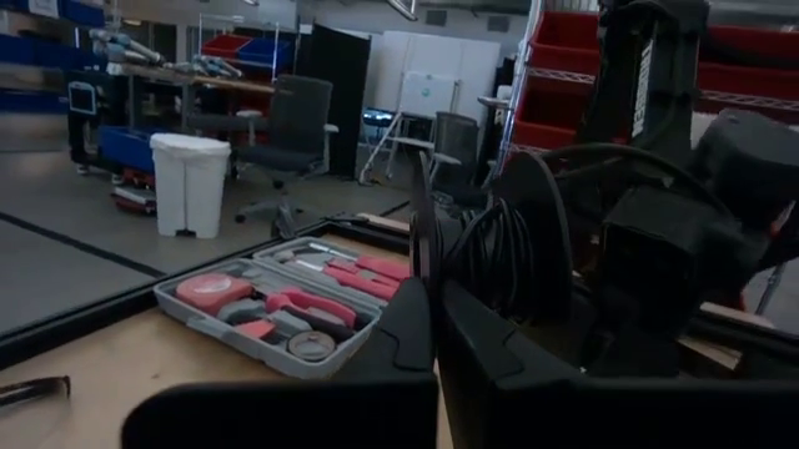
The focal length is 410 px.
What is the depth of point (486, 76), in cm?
422.7
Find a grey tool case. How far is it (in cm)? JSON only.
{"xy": [242, 268], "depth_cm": 46.7}
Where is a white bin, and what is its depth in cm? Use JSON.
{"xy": [190, 157], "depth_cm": 236.0}
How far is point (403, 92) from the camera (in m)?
4.570
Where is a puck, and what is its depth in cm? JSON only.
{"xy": [312, 344], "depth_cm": 35.5}
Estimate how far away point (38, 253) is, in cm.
202.3
